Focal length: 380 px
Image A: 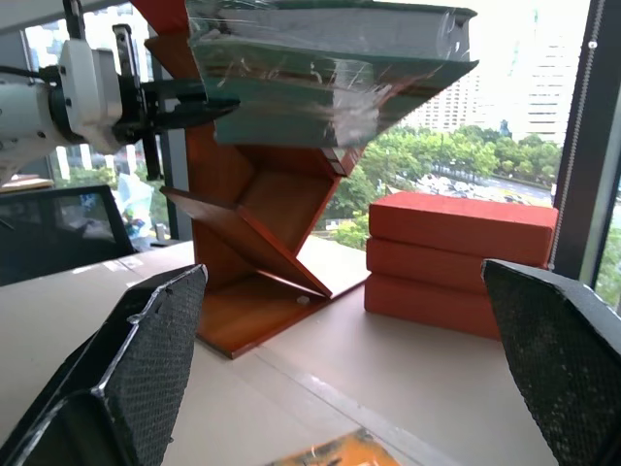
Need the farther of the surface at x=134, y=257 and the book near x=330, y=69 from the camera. The surface at x=134, y=257 is farther.
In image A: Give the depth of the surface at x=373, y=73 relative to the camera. 25.7 centimetres.
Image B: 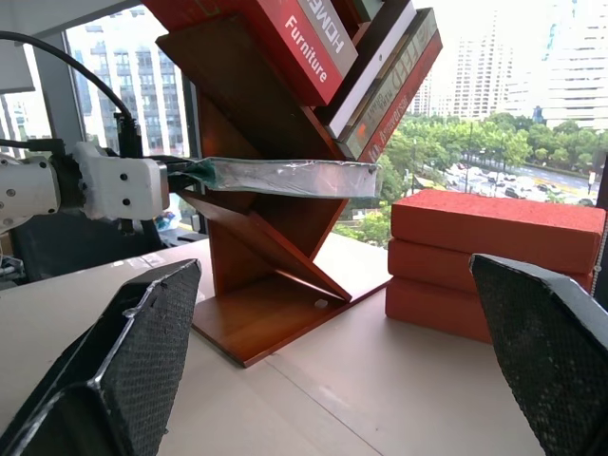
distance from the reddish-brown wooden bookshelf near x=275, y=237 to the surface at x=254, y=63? I'd say 18.4 centimetres.
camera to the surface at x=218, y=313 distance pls That's 52.8 centimetres.
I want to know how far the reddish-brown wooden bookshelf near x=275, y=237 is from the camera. About 43.0 centimetres from the camera.
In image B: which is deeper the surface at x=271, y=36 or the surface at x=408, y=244 The surface at x=408, y=244.
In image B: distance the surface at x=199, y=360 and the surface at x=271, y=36 approx 36.5 centimetres
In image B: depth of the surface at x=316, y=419 36.2 centimetres.
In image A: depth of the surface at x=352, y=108 Maybe 31.7 centimetres.
